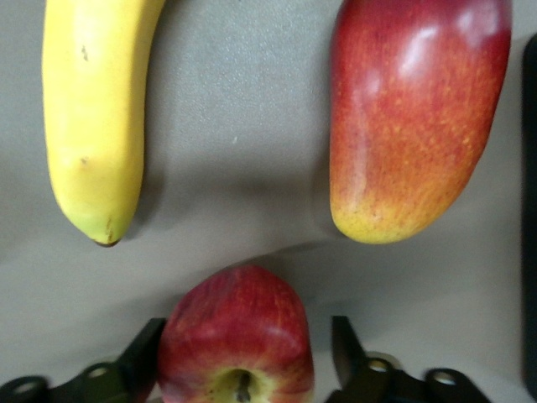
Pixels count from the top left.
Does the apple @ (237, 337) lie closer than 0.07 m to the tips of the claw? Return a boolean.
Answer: True
